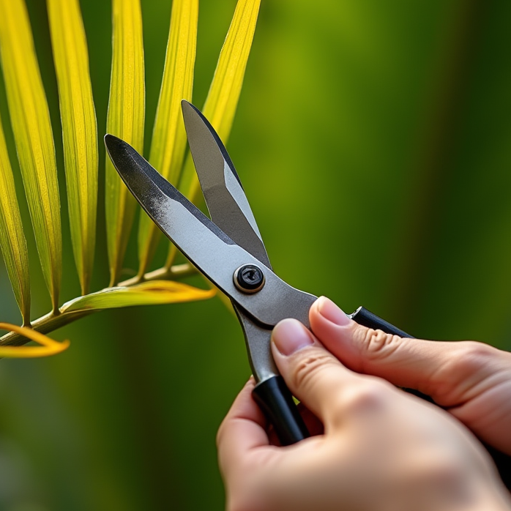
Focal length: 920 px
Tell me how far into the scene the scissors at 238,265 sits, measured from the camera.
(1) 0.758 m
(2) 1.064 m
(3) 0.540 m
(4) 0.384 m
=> (4) 0.384 m
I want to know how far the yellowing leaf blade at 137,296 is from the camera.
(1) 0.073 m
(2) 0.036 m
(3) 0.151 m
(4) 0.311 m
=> (4) 0.311 m
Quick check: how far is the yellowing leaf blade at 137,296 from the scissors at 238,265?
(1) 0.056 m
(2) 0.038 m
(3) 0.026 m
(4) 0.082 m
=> (4) 0.082 m
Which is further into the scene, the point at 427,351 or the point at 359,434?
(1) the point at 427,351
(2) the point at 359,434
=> (1) the point at 427,351
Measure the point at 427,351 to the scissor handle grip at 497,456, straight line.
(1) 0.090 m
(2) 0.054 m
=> (2) 0.054 m
